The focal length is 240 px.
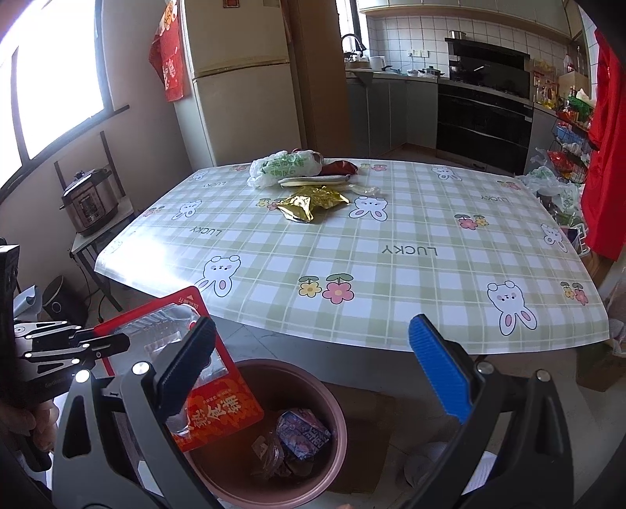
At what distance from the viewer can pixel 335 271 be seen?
35.3cm

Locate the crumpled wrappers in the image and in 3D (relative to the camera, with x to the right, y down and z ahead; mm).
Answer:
(301,430), at (-23, 352, 375)

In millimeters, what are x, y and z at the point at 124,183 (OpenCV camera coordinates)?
(-1117, -400, 1054)

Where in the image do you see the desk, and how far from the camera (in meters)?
(391, 274), 0.336 meters

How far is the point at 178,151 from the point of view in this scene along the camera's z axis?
1.25 meters

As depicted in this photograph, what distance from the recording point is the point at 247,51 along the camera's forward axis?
2.352 ft

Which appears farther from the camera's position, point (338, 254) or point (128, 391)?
point (338, 254)

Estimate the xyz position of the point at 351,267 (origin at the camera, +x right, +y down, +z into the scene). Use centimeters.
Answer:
(5.6, 2.4, 35.6)

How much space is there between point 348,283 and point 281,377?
19.8cm

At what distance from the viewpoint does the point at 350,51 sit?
172.8cm

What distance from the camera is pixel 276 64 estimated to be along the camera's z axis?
83.9 centimetres

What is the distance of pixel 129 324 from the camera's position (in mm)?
166

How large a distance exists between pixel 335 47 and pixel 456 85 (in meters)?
1.26

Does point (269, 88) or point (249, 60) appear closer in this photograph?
point (249, 60)

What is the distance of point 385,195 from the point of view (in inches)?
20.17

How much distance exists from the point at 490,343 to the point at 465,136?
85.95 inches

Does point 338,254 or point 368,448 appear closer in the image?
point 338,254

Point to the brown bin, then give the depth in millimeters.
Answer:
(274, 430), 387 millimeters

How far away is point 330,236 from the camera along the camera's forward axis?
1.372 ft

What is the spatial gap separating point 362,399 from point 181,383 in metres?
0.61
